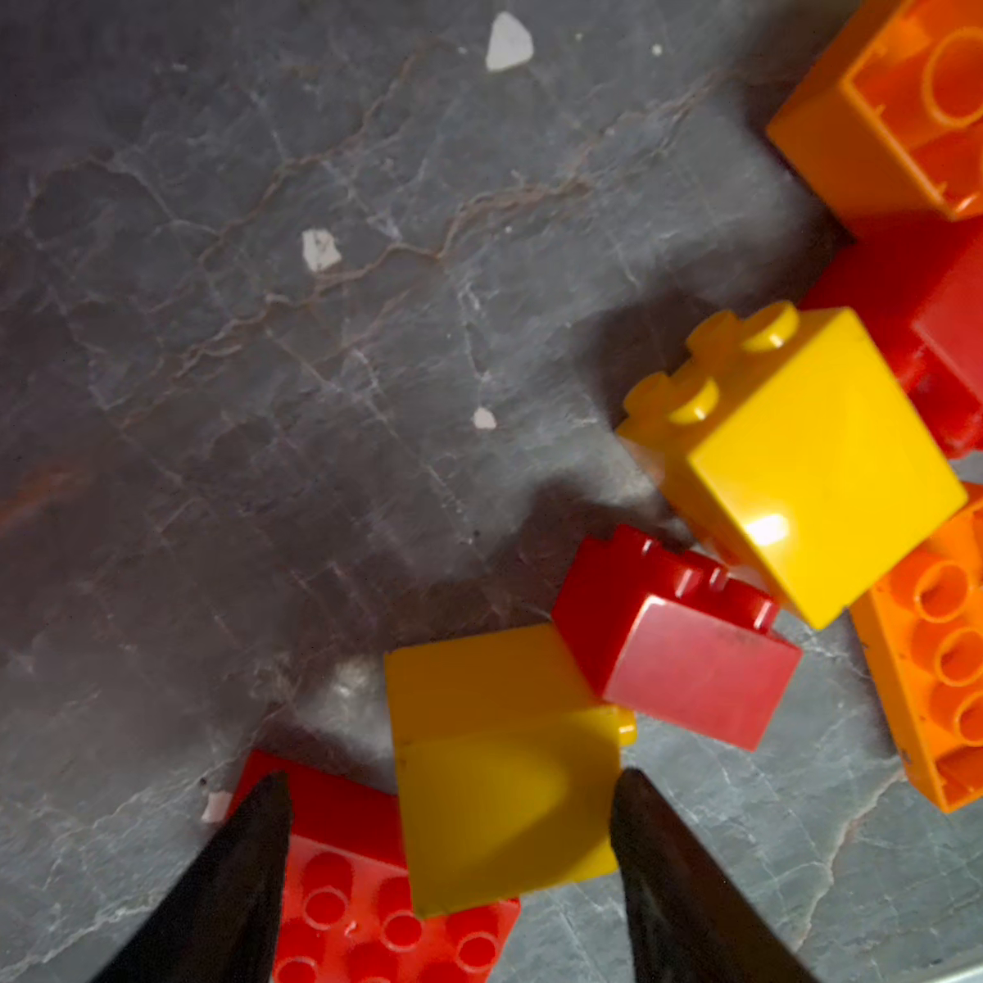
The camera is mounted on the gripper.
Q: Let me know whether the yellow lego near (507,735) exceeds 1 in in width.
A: yes
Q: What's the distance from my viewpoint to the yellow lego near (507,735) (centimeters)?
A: approximately 9.2 cm
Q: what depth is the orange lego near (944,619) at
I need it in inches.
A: approximately 4.6 in
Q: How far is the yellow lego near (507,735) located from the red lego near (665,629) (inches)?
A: approximately 1.2 in
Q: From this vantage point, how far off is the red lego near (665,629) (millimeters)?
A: approximately 92 mm
